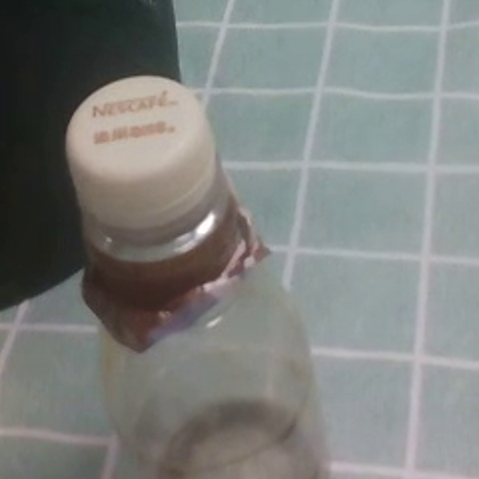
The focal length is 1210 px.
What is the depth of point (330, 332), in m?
0.460
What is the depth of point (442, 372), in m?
0.440
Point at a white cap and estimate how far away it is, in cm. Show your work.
Position in the image: (138, 136)
Endpoints: (127, 81), (156, 227)
Size in the image = √((156 − 127)² + (227 − 81)²) = 149 px
True size ≈ 4.1 cm
Distance = focal length × true size / size in the image = 1210 × 4.1 / 149 = 33.3 cm
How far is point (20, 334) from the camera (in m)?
0.478
